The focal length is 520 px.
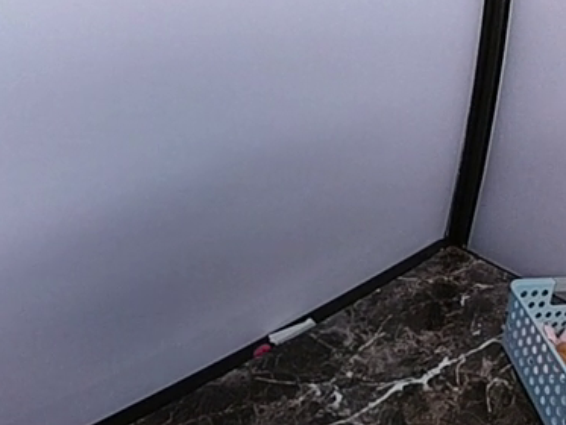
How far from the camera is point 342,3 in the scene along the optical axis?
505 millimetres

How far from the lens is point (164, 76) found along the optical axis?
1.335ft

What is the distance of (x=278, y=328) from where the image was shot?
624mm

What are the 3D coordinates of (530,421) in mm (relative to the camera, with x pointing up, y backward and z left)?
(-211, -465, -256)

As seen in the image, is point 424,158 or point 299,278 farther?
point 424,158

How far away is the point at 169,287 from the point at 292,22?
0.913 ft

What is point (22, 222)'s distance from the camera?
1.198 ft

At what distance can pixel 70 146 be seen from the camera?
1.227 feet

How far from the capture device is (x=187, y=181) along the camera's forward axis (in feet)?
1.509

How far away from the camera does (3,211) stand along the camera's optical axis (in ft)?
1.156

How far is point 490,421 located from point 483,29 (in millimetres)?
537

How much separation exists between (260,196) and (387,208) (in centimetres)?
23.3

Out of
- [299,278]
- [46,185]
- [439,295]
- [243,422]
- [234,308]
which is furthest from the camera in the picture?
[439,295]

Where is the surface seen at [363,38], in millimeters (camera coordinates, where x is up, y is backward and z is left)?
(191, -545, -87)

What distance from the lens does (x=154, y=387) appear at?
516 mm

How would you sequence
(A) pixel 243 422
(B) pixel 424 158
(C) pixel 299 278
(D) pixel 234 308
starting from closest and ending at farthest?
(A) pixel 243 422, (D) pixel 234 308, (C) pixel 299 278, (B) pixel 424 158

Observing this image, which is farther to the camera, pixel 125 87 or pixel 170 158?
pixel 170 158

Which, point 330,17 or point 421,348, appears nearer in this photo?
point 330,17

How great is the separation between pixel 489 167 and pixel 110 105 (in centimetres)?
61.1

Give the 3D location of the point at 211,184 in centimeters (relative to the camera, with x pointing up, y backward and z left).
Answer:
(2.6, -47.8, 6.6)

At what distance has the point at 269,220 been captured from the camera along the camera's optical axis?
548 millimetres

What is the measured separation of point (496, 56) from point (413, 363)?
46.1cm

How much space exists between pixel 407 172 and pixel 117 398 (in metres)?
0.465
